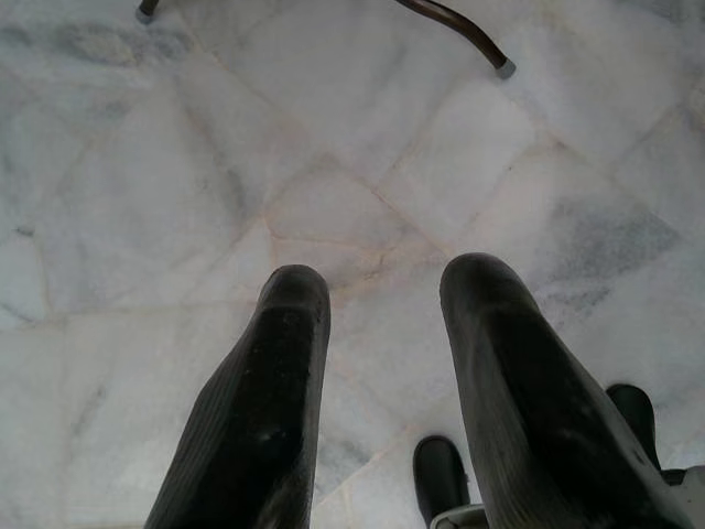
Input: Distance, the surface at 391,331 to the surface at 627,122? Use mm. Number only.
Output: 488
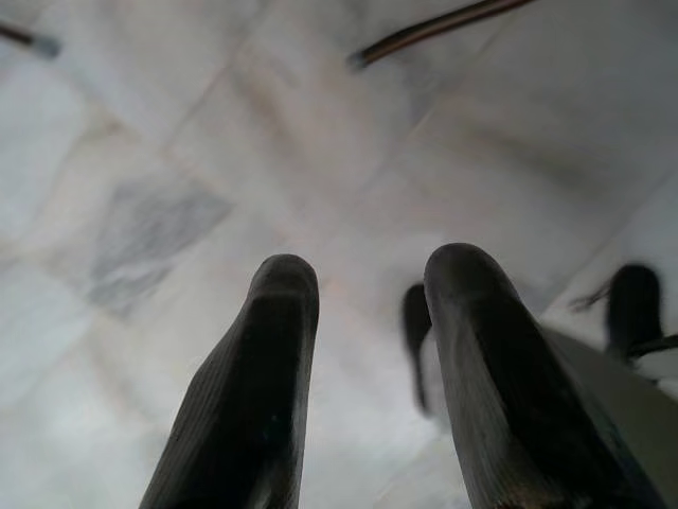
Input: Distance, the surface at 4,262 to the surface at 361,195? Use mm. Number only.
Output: 566
